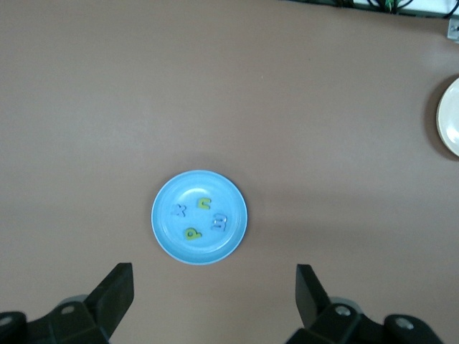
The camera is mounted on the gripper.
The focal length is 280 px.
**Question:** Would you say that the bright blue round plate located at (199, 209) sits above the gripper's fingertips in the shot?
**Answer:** Yes.

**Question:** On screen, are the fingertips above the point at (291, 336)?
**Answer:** Yes.

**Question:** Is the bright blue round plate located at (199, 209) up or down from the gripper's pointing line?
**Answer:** It's down.

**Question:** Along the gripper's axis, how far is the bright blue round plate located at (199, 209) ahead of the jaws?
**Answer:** 17 in forward.

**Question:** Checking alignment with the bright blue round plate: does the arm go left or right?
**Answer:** Left, I think.

